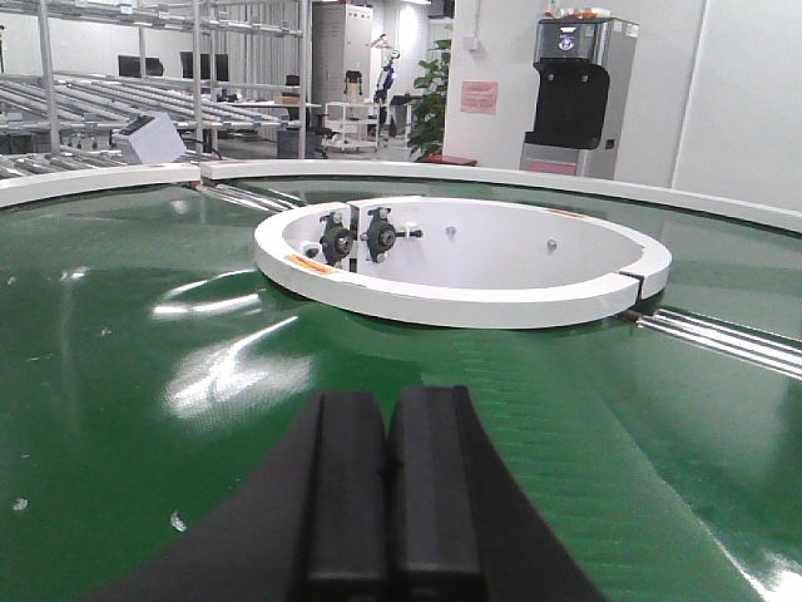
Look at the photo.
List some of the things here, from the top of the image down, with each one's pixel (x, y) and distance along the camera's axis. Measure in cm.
- white box: [152, 138]; 170.7 cm
- metal rail: [223, 192]; 131.2 cm
- black round mechanical part: [386, 238]; 110.2 cm
- black round mechanical part: [337, 242]; 102.2 cm
- metal rail: [782, 355]; 63.9 cm

